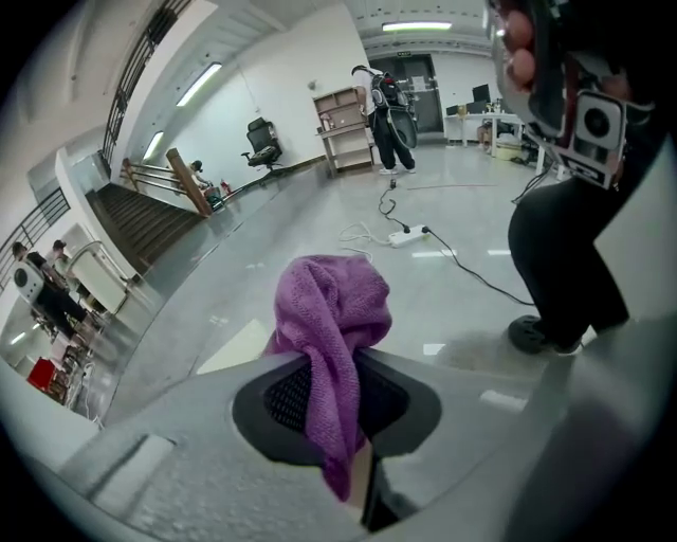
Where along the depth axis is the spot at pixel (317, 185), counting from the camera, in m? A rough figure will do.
2.02
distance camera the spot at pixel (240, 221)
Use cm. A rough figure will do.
101
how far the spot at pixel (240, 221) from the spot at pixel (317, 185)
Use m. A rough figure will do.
1.37
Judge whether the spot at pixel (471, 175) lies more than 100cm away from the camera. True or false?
True.
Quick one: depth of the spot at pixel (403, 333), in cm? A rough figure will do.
48
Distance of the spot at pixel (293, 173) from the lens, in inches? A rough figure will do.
86
